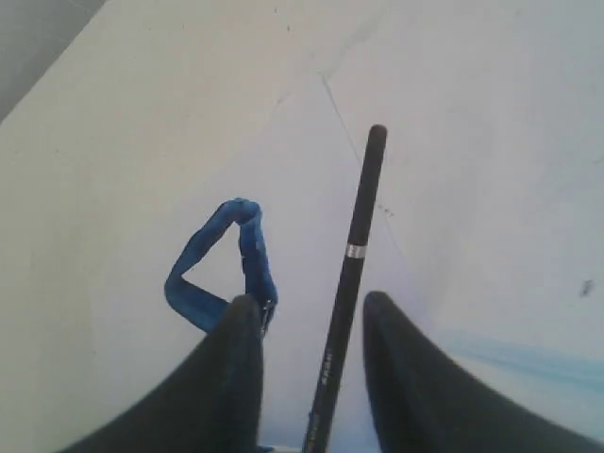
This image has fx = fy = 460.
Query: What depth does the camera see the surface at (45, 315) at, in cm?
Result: It's about 47.8 cm away.
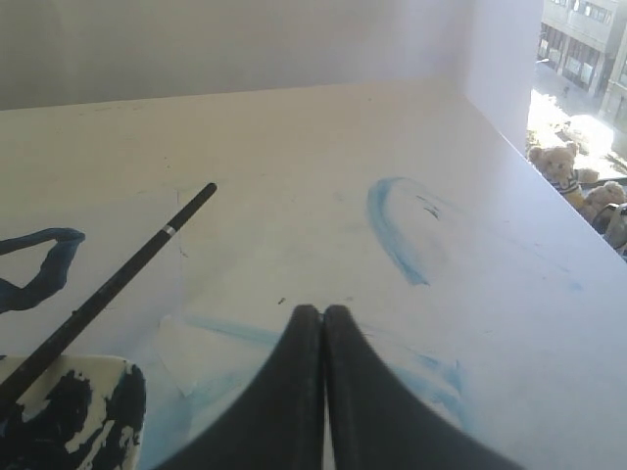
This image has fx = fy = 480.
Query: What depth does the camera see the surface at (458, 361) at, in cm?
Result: It's about 30.0 cm away.
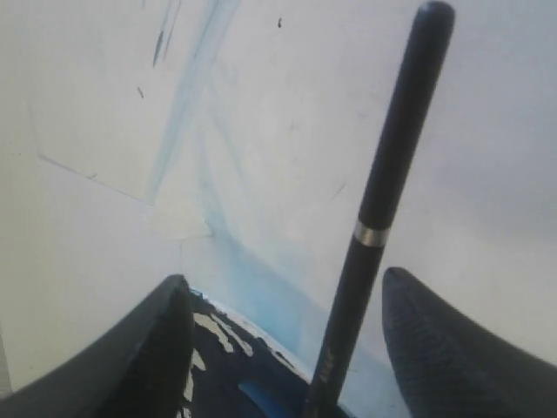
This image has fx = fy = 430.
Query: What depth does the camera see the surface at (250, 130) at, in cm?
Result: It's about 18.9 cm away.
